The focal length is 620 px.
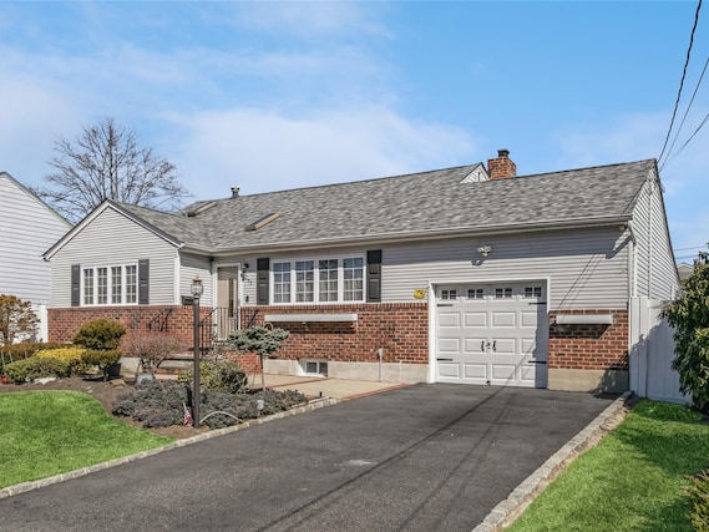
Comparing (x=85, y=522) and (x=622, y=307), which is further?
(x=622, y=307)

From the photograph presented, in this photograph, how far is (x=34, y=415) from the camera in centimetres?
1029

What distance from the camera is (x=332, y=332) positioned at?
55.3 ft

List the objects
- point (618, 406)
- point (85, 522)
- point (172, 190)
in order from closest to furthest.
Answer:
1. point (85, 522)
2. point (618, 406)
3. point (172, 190)

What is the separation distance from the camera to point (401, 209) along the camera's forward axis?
1772cm

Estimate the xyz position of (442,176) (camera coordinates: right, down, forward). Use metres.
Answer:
(2.89, -2.92, 20.04)

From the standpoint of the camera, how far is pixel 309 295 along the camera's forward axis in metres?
17.6

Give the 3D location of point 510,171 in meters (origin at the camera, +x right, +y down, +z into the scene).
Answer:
(5.36, -3.26, 21.11)

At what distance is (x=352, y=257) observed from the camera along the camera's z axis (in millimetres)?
17001

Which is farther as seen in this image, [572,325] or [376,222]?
[376,222]

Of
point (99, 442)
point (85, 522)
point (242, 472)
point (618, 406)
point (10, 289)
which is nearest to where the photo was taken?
point (85, 522)

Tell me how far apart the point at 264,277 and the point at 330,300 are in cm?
238

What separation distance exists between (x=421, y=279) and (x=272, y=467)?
8829mm

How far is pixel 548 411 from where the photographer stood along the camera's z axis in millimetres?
10992

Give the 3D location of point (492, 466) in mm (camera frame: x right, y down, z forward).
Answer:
(1677, 2432, 7446)

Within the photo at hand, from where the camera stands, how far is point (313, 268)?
17.6m

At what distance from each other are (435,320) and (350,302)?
247 centimetres

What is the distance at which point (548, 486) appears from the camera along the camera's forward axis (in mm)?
6497

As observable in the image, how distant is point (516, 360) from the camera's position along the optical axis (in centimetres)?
1455

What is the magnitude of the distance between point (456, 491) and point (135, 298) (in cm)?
1506

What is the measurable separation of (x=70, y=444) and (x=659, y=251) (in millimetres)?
15704

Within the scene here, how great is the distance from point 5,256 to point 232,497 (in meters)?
20.5

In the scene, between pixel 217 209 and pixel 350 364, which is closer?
pixel 350 364
